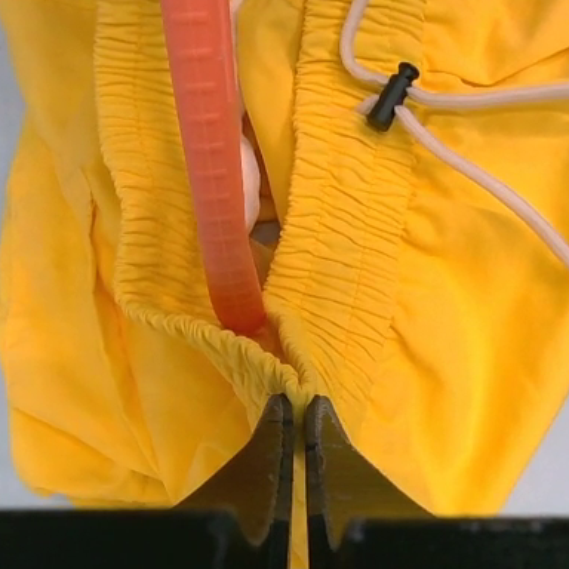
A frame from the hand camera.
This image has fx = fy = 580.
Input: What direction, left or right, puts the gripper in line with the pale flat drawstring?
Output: Right
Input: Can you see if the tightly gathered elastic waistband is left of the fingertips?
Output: No
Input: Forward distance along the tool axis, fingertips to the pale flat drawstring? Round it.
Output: 0.12 m
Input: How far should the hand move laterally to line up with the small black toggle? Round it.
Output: Right 0.03 m
